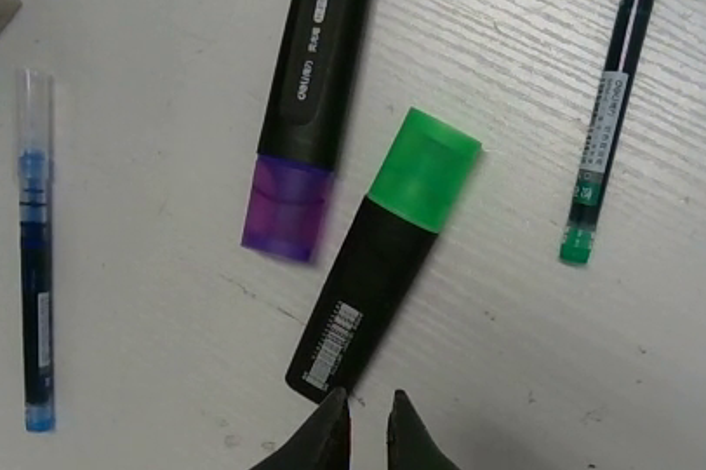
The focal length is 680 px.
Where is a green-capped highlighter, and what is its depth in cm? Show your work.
Pixel: (388, 258)
Endpoints: (309, 398), (448, 126)
Apparent size = sqrt((448 - 309)^2 + (398 - 126)^2) = 305 px
True size ≈ 10.3 cm
Depth = focal length * true size / apparent size = 680 * 10.3 / 305 = 23.0 cm
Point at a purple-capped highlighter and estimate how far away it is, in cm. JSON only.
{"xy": [306, 94], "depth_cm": 22.0}
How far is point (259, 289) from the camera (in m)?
0.251
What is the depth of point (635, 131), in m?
0.212
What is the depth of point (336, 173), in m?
0.237
